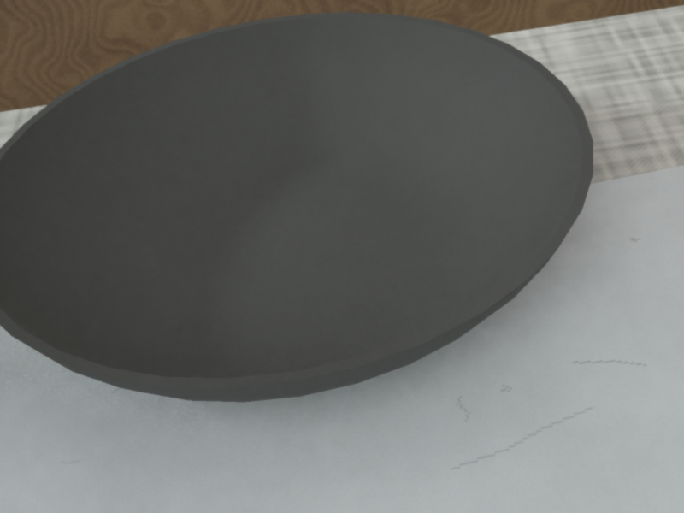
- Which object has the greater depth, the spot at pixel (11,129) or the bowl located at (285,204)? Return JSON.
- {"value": "spot at pixel (11,129)"}
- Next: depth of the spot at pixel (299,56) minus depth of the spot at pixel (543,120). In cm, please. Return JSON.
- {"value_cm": 5}
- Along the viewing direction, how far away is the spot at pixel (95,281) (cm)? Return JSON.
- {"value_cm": 34}
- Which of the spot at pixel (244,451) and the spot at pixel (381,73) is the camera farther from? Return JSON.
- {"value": "spot at pixel (381,73)"}
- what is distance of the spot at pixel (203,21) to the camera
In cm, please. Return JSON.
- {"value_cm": 74}
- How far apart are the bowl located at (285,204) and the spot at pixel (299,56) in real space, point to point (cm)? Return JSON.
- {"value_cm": 6}
